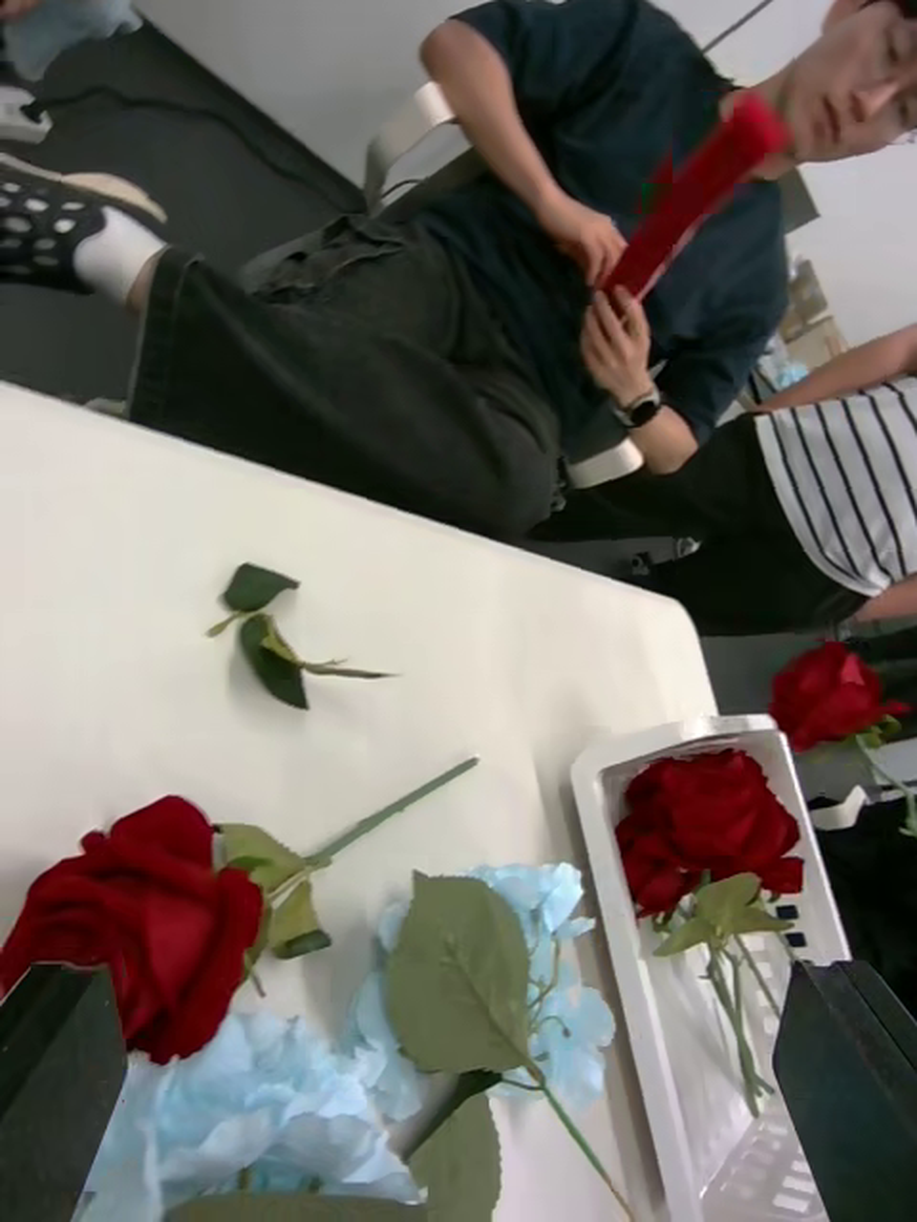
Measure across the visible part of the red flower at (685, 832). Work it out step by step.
Physical size ≈ 13.2 cm
Edges: (620, 842), (792, 816)
Size in the image = sqrt((792 - 620)^2 + (842 - 816)^2) = 174 px
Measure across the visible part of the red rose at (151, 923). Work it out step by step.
Physical size ≈ 7.6 cm
Edges: (41, 876), (241, 961)
Size in the image = sqrt((241 - 41)^2 + (961 - 876)^2) = 217 px
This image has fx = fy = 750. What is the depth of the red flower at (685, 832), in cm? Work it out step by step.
Depth = focal length * physical size / size in the image = 750 * 13.2 / 174 = 56.9 cm
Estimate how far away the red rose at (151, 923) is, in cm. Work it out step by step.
Depth = focal length * physical size / size in the image = 750 * 7.6 / 217 = 26.3 cm
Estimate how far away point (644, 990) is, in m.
0.526
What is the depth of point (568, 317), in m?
1.014
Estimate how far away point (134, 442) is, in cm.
38.4
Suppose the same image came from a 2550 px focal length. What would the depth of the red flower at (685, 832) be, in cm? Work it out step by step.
Depth = focal length * physical size / size in the image = 2550 * 13.2 / 174 = 193.4 cm
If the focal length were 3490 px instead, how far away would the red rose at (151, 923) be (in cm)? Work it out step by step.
Depth = focal length * physical size / size in the image = 3490 * 7.6 / 217 = 122.2 cm
